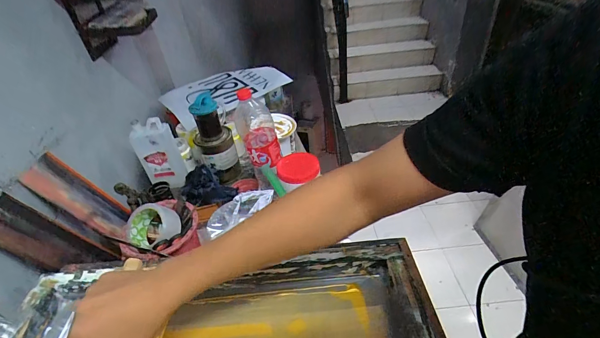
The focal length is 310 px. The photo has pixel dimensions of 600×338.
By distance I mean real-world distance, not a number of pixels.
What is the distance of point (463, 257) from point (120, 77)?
163.2 centimetres

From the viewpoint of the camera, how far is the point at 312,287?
47.5 centimetres

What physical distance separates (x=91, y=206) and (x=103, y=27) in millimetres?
473

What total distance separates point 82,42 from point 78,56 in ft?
0.126

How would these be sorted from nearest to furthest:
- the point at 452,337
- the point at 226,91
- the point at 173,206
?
the point at 173,206 < the point at 226,91 < the point at 452,337

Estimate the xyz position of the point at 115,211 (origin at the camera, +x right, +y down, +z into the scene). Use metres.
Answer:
(-0.433, 0.099, 0.727)

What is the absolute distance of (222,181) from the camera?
92.9 cm

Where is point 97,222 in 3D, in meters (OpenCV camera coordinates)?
(-0.443, 0.117, 0.679)

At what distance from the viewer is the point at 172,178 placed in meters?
0.914

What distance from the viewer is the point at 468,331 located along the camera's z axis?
1.367m

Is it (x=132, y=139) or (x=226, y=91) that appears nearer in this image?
(x=132, y=139)

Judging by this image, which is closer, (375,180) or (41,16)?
(375,180)

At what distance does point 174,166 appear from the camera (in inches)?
35.33

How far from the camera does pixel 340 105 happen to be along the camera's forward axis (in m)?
2.748

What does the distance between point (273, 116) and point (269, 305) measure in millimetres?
566

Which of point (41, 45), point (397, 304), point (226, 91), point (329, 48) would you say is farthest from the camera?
point (329, 48)

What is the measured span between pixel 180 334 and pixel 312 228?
26.3 centimetres

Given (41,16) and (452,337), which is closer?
(41,16)

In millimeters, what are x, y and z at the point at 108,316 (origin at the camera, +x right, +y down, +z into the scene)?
(-190, 146, 308)

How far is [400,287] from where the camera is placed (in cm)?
42.3

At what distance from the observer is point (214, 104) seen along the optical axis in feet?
2.726

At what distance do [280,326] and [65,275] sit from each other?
0.335m

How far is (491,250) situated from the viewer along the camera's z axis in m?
1.512
